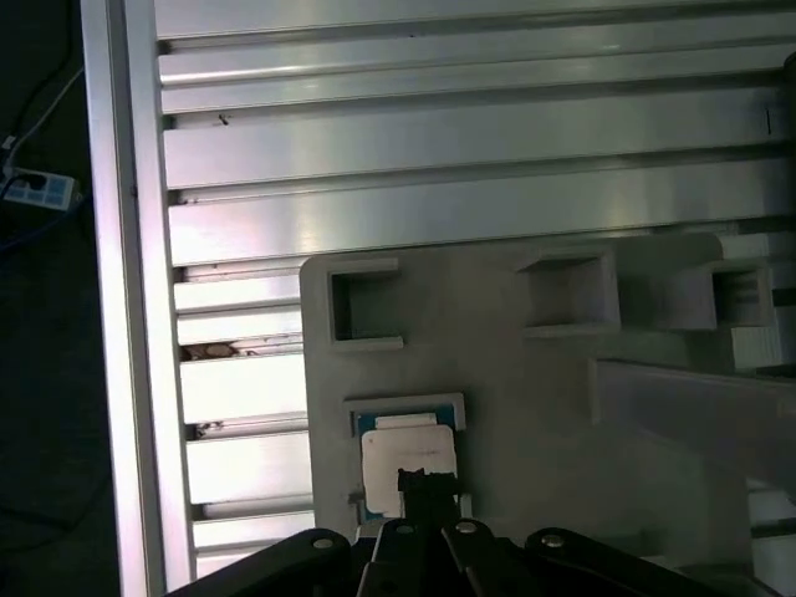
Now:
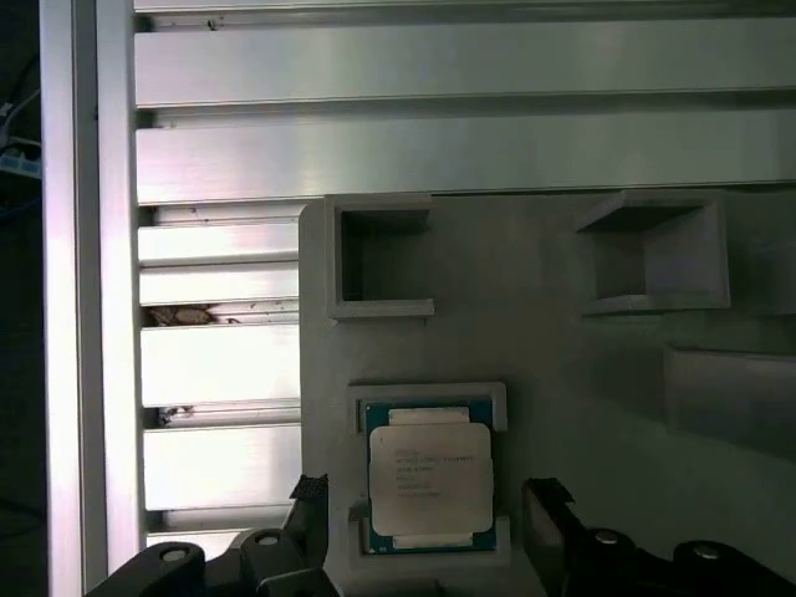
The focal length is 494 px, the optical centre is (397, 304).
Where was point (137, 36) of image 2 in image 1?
[165, 133]
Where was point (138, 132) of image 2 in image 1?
[170, 209]
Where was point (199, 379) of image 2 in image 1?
[227, 400]
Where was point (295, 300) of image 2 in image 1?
[299, 334]
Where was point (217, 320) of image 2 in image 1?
[238, 352]
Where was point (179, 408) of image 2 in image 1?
[212, 423]
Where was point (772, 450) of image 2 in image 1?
[651, 435]
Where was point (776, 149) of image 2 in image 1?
[672, 198]
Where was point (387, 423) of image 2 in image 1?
[374, 428]
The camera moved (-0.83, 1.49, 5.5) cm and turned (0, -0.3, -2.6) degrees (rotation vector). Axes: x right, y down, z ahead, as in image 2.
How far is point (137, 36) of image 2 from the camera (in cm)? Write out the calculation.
In image 1: (165, 133)
Lens distortion: small
With the camera's turn undone = (165, 133) rotated by (0, 0.3, 2.6) degrees = (176, 123)
Disparity in y = 123 - 36 = 87 px
Pixels from centre = 123 - 304 = -181 px
Depth = (focal length * move down - pixels from centre * move ahead) / disparity = (494 * 1.49 - (-181) * 5.5) / 87 = (736.06 - (-995.5)) / 87 = 1731.56 / 87 = 19.9 cm
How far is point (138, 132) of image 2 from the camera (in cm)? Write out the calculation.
In image 1: (170, 209)
Lens distortion: small
With the camera's turn undone = (170, 209) rotated by (0, 0.3, 2.6) degrees = (178, 199)
Disparity in y = 199 - 132 = 67 px
Pixels from centre = 199 - 304 = -105 px
Depth = (focal length * move down - pixels from centre * move ahead) / disparity = (494 * 1.49 - (-105) * 5.5) / 67 = (736.06 - (-577.5)) / 67 = 1313.56 / 67 = 19.6 cm
